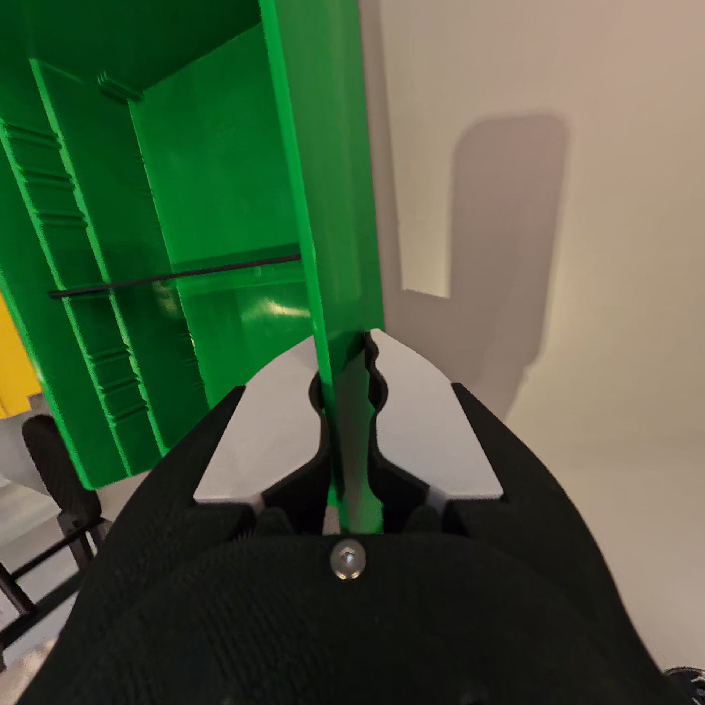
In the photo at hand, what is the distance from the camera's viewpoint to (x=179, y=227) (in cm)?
21.9

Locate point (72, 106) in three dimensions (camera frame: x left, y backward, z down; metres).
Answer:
(0.170, -0.180, -0.150)

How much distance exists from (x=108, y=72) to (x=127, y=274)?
0.392 feet

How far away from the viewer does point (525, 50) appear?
4.98 inches

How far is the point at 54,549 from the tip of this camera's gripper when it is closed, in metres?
1.213

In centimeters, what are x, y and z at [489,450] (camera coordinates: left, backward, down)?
(-3.4, -7.3, 2.4)

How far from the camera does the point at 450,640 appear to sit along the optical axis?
41mm

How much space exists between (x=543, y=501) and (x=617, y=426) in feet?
0.439

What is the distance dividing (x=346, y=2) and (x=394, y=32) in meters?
0.034

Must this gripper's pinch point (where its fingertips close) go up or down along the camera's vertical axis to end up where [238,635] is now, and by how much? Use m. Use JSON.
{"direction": "down", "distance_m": 0.047}

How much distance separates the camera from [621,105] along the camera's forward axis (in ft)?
0.394

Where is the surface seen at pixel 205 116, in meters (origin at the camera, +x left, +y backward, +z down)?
(0.093, -0.187, -0.149)

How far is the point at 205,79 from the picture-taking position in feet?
0.590

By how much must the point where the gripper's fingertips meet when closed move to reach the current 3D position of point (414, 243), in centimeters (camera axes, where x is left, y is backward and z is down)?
(-3.7, -2.3, -5.5)

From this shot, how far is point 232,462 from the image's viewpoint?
0.071m

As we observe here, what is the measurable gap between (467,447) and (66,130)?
27.6 cm

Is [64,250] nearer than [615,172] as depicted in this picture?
No

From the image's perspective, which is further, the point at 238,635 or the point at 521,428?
the point at 521,428

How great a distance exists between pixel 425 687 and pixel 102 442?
9.72 inches

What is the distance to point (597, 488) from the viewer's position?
0.548 feet

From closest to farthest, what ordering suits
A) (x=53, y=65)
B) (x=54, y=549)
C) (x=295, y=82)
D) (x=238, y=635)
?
(x=238, y=635), (x=295, y=82), (x=53, y=65), (x=54, y=549)

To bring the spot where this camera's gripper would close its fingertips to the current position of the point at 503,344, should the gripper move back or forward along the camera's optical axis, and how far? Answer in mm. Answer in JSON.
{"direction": "forward", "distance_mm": 20}

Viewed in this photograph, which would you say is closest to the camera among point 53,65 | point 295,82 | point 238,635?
point 238,635

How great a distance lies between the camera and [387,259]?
177 millimetres

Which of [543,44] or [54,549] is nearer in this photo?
[543,44]

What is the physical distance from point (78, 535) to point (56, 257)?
1183mm

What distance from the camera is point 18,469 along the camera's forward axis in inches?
23.97
